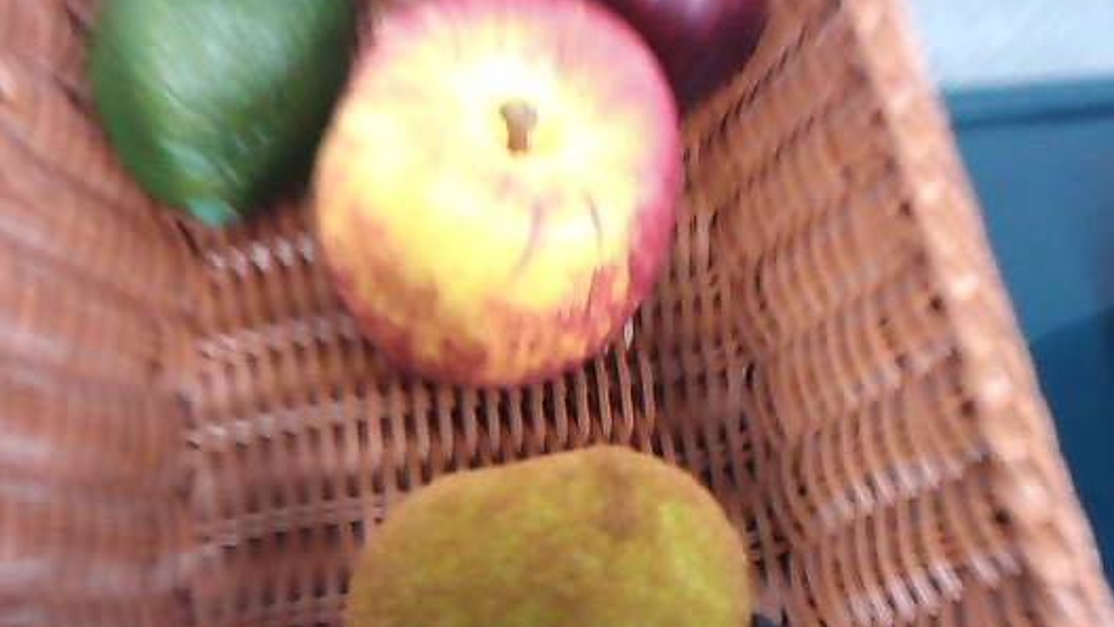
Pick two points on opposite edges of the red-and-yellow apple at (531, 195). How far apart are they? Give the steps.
Physical span ≈ 6.4 cm
Edges: (337, 112), (664, 253)
Span in pixels = √((664 - 337)² + (253 - 112)²) = 356 px
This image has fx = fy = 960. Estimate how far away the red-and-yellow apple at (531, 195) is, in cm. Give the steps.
Distance from the camera = focal length · physical span / span in pixels = 960 · 6.4 / 356 = 17.3 cm
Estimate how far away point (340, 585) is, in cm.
20.4
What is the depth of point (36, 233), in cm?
18.5
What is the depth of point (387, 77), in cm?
16.7
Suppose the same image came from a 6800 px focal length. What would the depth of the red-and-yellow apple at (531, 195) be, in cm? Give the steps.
Distance from the camera = focal length · physical span / span in pixels = 6800 · 6.4 / 356 = 122.2 cm
